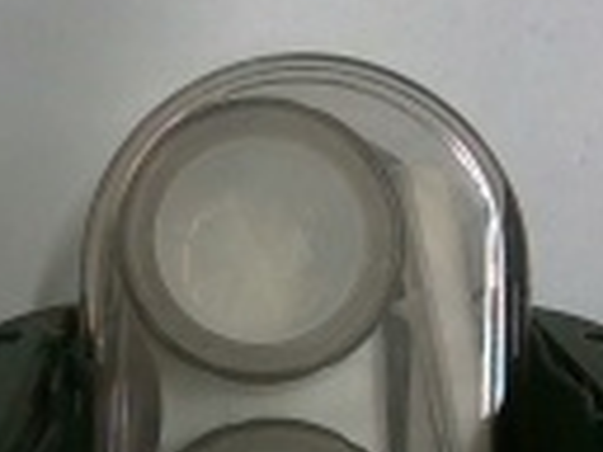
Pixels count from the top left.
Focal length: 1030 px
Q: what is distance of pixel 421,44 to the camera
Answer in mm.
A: about 121 millimetres
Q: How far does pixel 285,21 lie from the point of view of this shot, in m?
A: about 0.121 metres
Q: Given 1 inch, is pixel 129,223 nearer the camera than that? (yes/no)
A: no
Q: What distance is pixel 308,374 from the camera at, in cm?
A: about 8.4 centimetres
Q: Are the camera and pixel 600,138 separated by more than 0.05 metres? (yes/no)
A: yes
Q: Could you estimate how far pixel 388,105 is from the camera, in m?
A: about 0.093 metres
